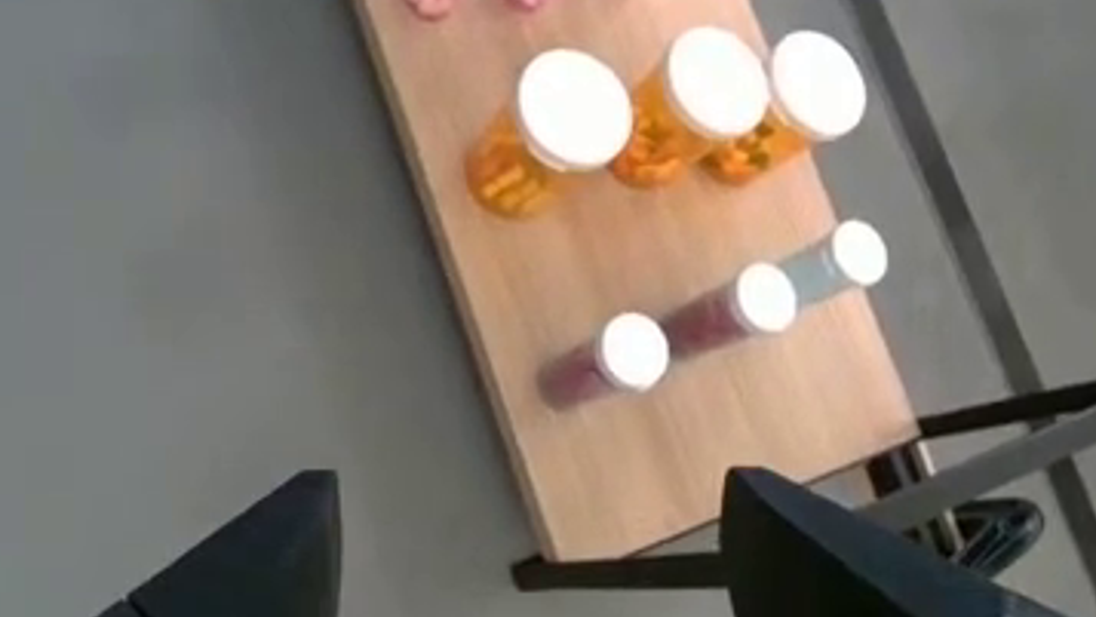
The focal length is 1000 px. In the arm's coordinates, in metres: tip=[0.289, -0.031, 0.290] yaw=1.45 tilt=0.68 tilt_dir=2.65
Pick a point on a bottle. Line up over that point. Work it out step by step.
Bottle: at (701, 93)
Spot straight below the gripper: (263, 599)
Offset right in the picture ≈ 0.141 m
Offset up in the picture ≈ 0.184 m
Picture right, in the arm's axes = (cos(yaw), sin(yaw)) = (cos(1.45), sin(1.45)) = (0.121, 0.993)
Picture up, in the arm's axes = (-sin(yaw), cos(yaw)) = (-0.993, 0.121)
Move = offset right · picture right + offset up · picture up = 0.141 · (0.121, 0.993) + 0.184 · (-0.993, 0.121) = (-0.166, 0.162) m
Goal = tip + move = (0.289, -0.031) + (-0.166, 0.162) = (0.123, 0.131) m
Length of the move = √((-0.166)² + 0.162²) = 0.232 m
Lined up to begin with (within 0.02 m)? 0.232 ≥ 0.02, so no
